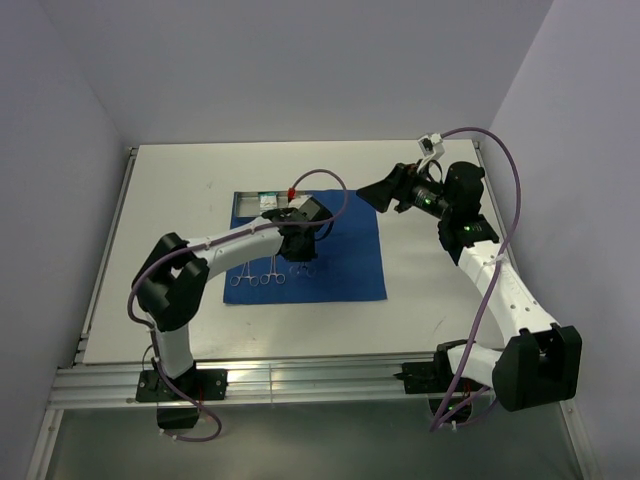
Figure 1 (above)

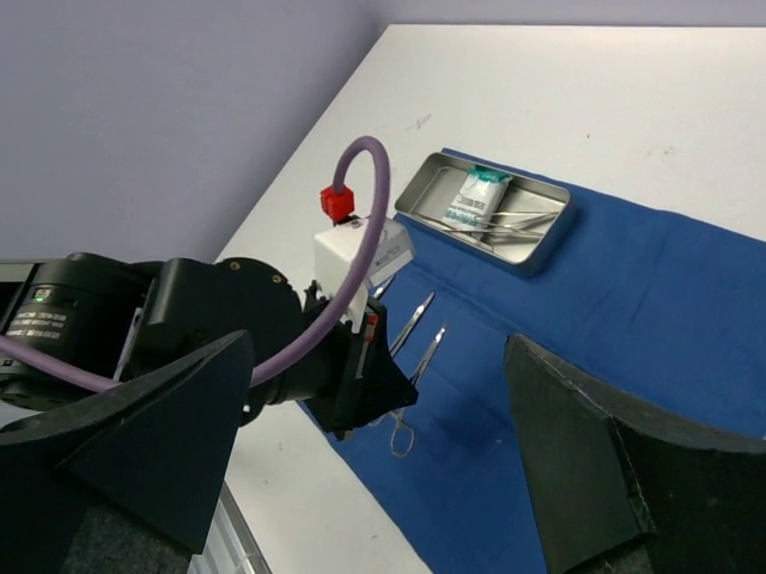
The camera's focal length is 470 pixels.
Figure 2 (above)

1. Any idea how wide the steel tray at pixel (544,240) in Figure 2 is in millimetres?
90 mm
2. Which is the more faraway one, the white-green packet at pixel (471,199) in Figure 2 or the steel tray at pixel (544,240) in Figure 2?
the white-green packet
